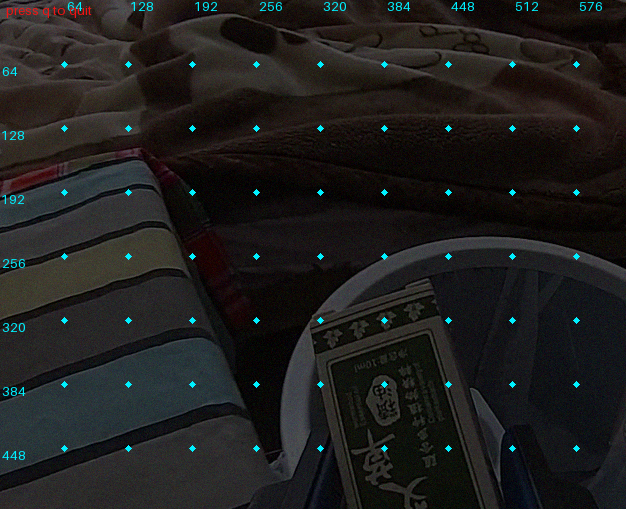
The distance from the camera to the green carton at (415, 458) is 9.8 cm.
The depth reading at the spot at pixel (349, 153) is 49.2 cm.
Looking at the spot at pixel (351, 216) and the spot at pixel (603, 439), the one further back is the spot at pixel (351, 216).
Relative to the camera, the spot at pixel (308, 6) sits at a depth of 83.2 cm.
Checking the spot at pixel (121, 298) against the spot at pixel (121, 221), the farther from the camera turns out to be the spot at pixel (121, 221).
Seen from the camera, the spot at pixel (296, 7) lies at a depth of 82.1 cm.
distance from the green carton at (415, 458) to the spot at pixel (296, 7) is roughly 85.4 cm
